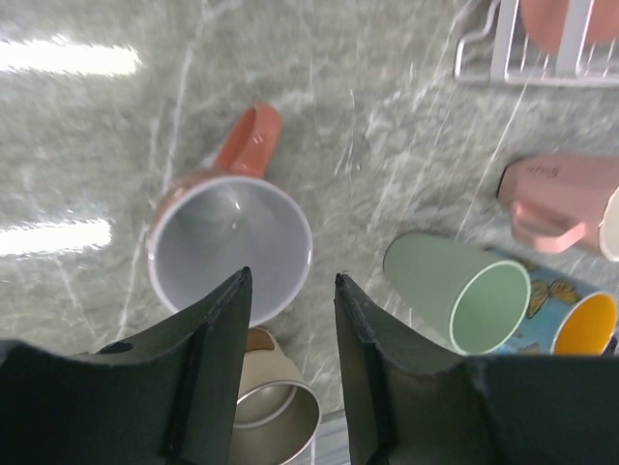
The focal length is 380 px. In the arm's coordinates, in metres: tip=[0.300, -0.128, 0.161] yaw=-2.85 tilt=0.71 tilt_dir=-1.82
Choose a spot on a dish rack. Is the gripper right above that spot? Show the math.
Dish rack: at (497, 52)
Spot straight below the gripper: (219, 205)
Gap right in the picture ≈ 0.198 m
Gap up in the picture ≈ 0.112 m
Picture right, in the arm's axes = (cos(yaw), sin(yaw)) = (cos(-2.85), sin(-2.85)) = (-0.958, -0.287)
Picture up, in the arm's axes = (-sin(yaw), cos(yaw)) = (0.287, -0.958)
Move = gap right × picture right + gap up × picture up = 0.198 × (-0.958, -0.287) + 0.112 × (0.287, -0.958) = (-0.158, -0.164) m
Target = tip + move = (0.300, -0.128) + (-0.158, -0.164) = (0.142, -0.292) m
Length of the move = √((-0.158)² + (-0.164)²) = 0.228 m
Lined up (within 0.02 m)? 0.228 ≥ 0.02, so no
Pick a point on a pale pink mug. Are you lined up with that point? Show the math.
Pale pink mug: at (562, 199)
Spot straight below the gripper: (219, 205)
Gap right in the picture ≈ 0.269 m
Gap up in the picture ≈ 0.002 m
Picture right, in the arm's axes = (cos(yaw), sin(yaw)) = (cos(-2.85), sin(-2.85)) = (-0.958, -0.287)
Picture up, in the arm's axes = (-sin(yaw), cos(yaw)) = (0.287, -0.958)
Move = gap right × picture right + gap up × picture up = 0.269 × (-0.958, -0.287) + 0.002 × (0.287, -0.958) = (-0.257, -0.079) m
Target = tip + move = (0.300, -0.128) + (-0.257, -0.079) = (0.043, -0.207) m
Length of the move = √((-0.257)² + (-0.079)²) = 0.269 m
Lined up (within 0.02 m)? 0.269 ≥ 0.02, so no
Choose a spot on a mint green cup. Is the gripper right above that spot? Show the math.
Mint green cup: at (469, 314)
Spot straight below the gripper: (219, 205)
Gap right in the picture ≈ 0.189 m
Gap up in the picture ≈ -0.092 m
Picture right, in the arm's axes = (cos(yaw), sin(yaw)) = (cos(-2.85), sin(-2.85)) = (-0.958, -0.287)
Picture up, in the arm's axes = (-sin(yaw), cos(yaw)) = (0.287, -0.958)
Move = gap right × picture right + gap up × picture up = 0.189 × (-0.958, -0.287) + (-0.092) × (0.287, -0.958) = (-0.207, 0.034) m
Target = tip + move = (0.300, -0.128) + (-0.207, 0.034) = (0.093, -0.094) m
Length of the move = √((-0.207)² + 0.034²) = 0.210 m
Lined up (within 0.02 m)? 0.210 ≥ 0.02, so no
